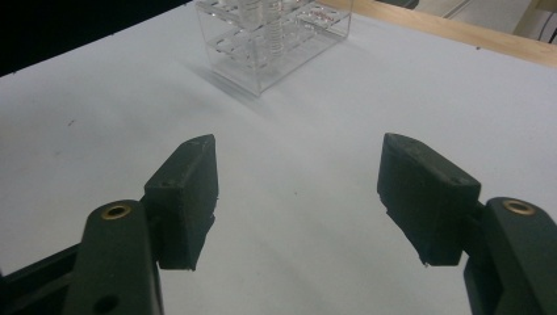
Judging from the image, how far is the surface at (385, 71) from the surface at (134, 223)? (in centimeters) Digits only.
30.1
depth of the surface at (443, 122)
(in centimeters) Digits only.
24.9
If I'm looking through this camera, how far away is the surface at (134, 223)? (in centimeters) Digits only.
6.5
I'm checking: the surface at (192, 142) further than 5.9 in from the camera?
Nope.
